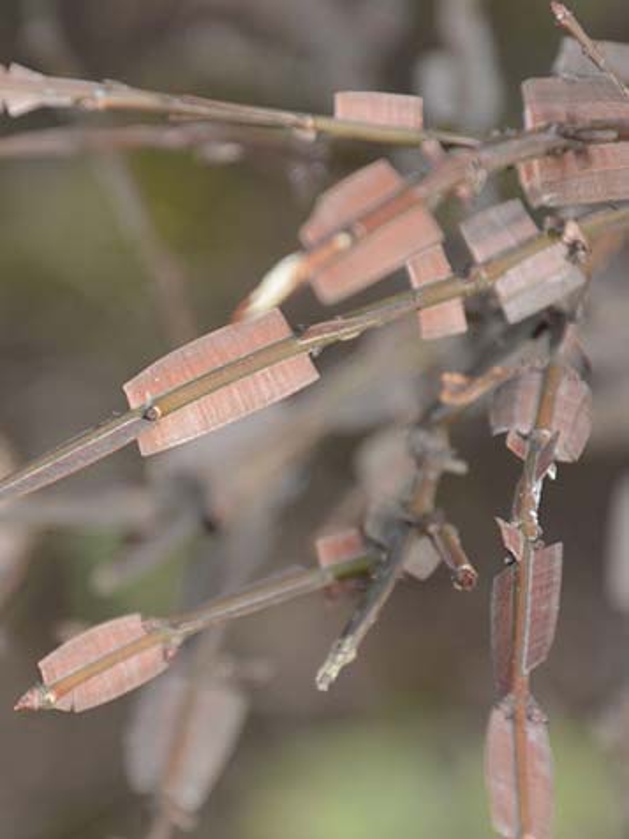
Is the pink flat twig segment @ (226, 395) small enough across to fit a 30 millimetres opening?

Yep

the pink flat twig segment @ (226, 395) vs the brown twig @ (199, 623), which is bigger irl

Measured along its longest side, the larger of the pink flat twig segment @ (226, 395) and the brown twig @ (199, 623) is the brown twig.

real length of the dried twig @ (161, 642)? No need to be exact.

End to end, the dried twig @ (161, 642) spans about 51 millimetres.

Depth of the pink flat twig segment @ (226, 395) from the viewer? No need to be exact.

In this image, the depth of the pink flat twig segment @ (226, 395) is roughly 260 millimetres.

